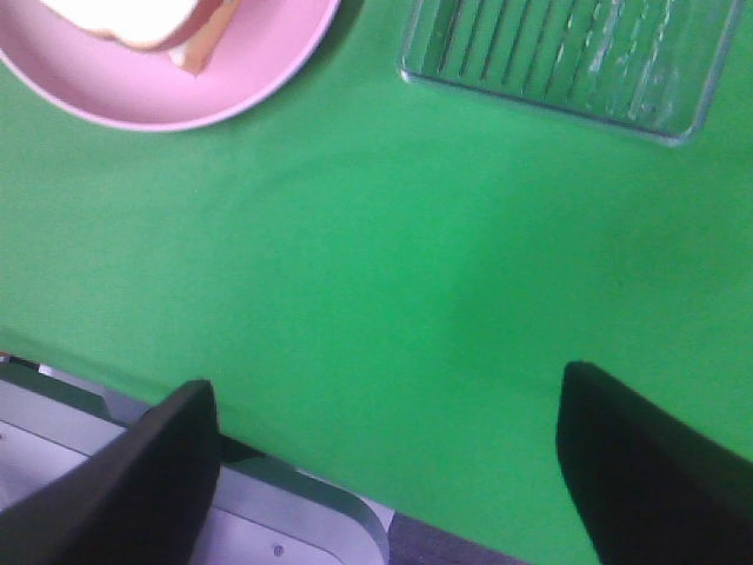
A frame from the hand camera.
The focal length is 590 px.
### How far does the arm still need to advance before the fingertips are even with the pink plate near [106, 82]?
About 9.1 inches

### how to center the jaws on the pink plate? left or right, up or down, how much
Left: 5.5 inches, then up: 1.9 inches

